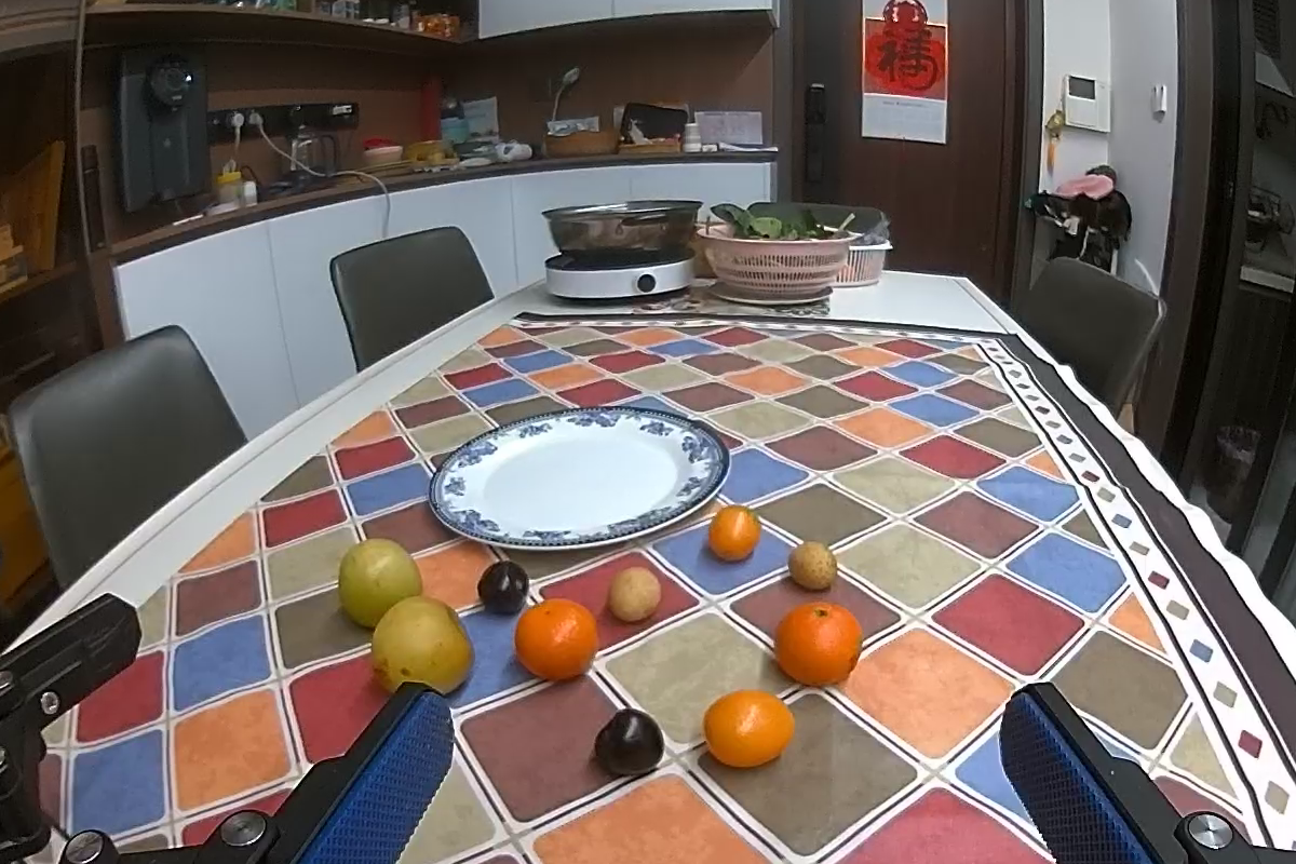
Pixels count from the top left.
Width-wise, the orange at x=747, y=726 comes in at 3.6 centimetres.
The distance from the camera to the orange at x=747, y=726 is 24.6 centimetres.
